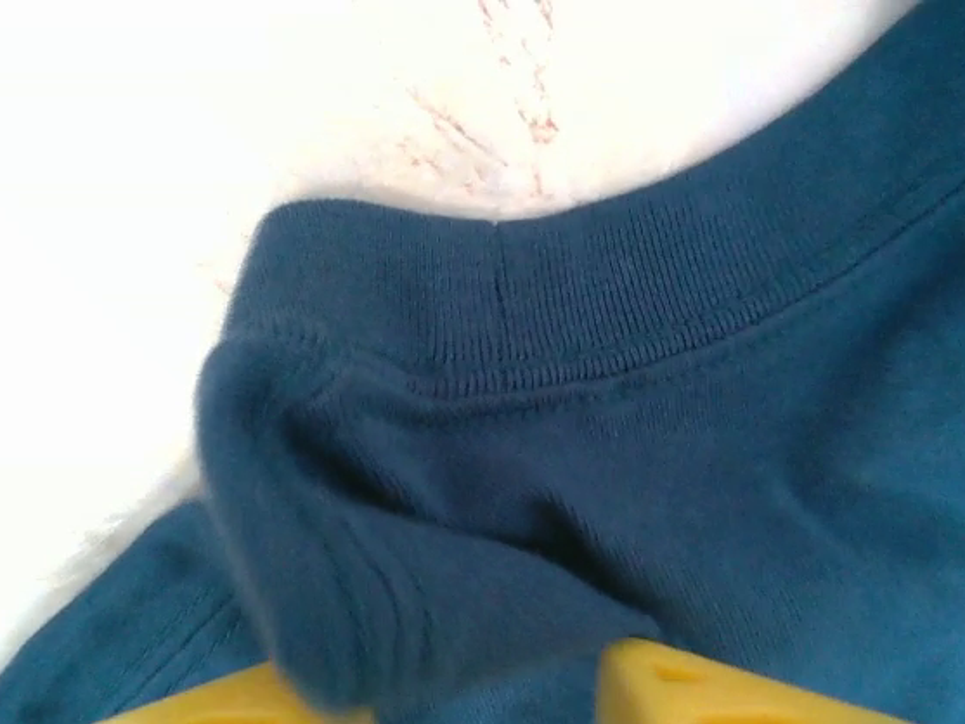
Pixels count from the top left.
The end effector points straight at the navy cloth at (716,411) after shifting 1.2 inches right and 1.3 inches up.
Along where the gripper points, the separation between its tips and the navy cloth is 0.6 inches.
